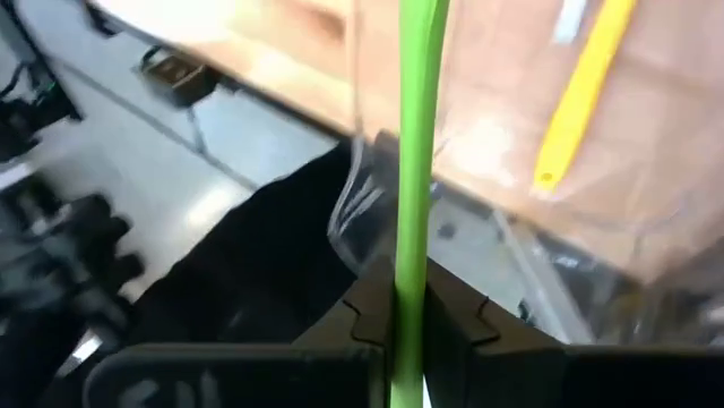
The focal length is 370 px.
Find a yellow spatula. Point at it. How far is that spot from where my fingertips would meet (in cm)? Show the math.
Where the fingertips would meet: pixel (399, 269), depth ≈ 10.9 cm
Yellow spatula: pixel (569, 122), depth ≈ 19.5 cm
Ahead = object depth - fingertip depth = 19.5 - 10.9 = 8.6 cm
Right of the fingertips ≈ 10.0 cm
Down from the fingertips ≈ -6.3 cm
Straight-line distance = √(ahead² + right² + down²) = √(8.6² + 10.0² + (-6.3)²) = 14.6 cm
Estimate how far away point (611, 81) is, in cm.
17.5
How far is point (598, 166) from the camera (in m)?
0.207
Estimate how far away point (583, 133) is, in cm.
19.8
